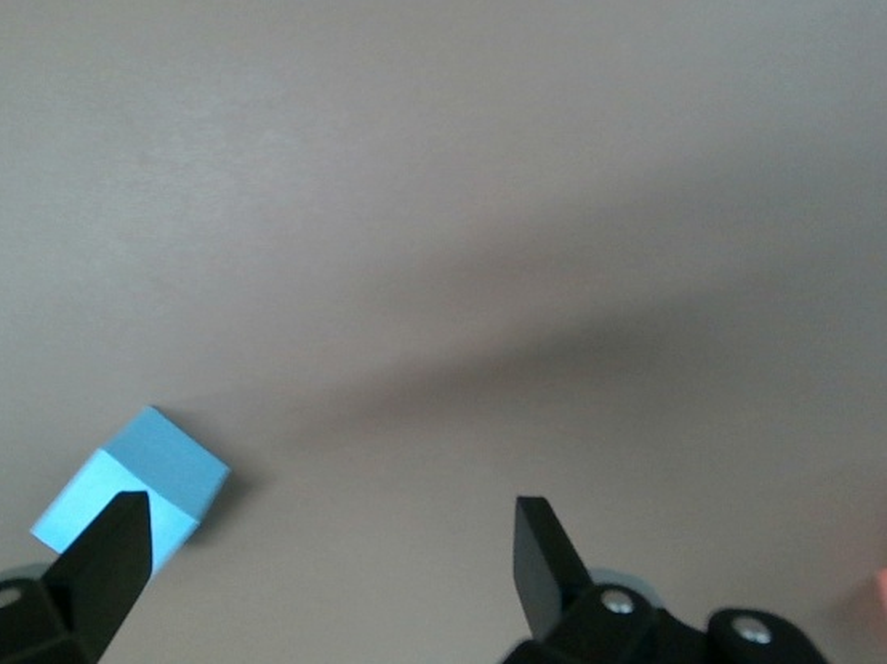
I want to know the distance between the gripper fingertips and the sky-blue block at (152, 456).
A: 24.1 in B: 7.5 in C: 43.2 in D: 13.5 in
B
